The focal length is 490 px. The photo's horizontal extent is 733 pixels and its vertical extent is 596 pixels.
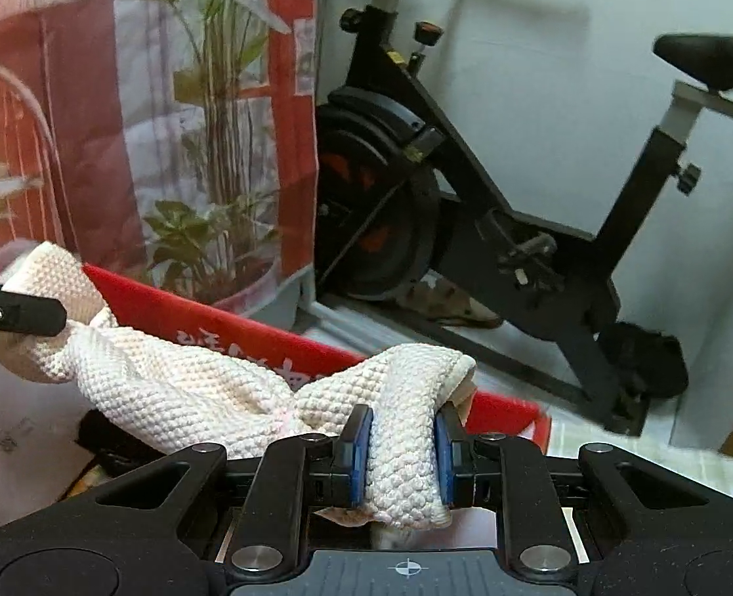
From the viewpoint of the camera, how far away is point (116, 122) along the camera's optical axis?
607 mm

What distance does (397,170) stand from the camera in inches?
37.59

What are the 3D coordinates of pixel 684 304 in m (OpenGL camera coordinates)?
(0.765, -0.016, -1.004)

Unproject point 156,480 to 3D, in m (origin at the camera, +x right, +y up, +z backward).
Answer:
(-0.038, -0.032, -0.078)

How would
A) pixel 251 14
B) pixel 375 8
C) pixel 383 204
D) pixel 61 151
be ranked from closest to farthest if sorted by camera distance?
1. pixel 61 151
2. pixel 251 14
3. pixel 375 8
4. pixel 383 204

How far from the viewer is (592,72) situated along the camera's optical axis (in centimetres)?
89.7

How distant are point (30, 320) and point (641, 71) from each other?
1.086 metres

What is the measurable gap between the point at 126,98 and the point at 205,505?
2.282ft

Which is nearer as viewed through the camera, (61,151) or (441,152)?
(61,151)

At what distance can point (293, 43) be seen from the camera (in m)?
0.792

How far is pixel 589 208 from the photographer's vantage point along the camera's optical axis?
1.040 m

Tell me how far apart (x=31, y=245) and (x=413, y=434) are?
0.670m

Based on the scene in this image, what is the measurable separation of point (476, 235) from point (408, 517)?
3.017 ft

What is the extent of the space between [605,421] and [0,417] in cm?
111.7

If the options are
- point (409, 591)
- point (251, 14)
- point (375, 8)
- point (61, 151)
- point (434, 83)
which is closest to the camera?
point (409, 591)

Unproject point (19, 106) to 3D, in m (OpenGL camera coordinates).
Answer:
(-0.446, 0.240, -0.471)

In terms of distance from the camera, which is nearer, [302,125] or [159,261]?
[159,261]

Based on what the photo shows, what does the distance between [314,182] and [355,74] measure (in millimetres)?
244

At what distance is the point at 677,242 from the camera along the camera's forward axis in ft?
3.131

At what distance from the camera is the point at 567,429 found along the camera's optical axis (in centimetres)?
36.9

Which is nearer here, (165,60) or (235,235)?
(165,60)

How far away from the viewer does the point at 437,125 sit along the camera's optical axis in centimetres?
90.0

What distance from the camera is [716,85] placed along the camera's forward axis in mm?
529
